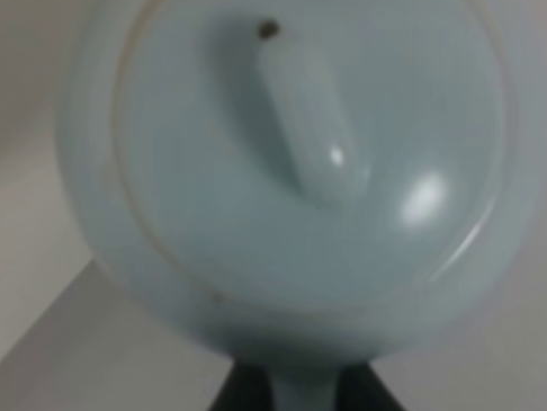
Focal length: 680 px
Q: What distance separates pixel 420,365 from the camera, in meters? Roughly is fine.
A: about 0.39 meters
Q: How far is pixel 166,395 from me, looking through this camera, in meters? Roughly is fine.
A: about 0.38 meters
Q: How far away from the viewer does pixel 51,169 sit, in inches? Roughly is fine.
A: about 11 inches
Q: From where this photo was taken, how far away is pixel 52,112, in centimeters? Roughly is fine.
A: about 26 centimeters
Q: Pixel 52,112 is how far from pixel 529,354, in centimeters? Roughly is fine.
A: about 28 centimeters
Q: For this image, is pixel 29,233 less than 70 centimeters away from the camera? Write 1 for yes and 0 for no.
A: 1
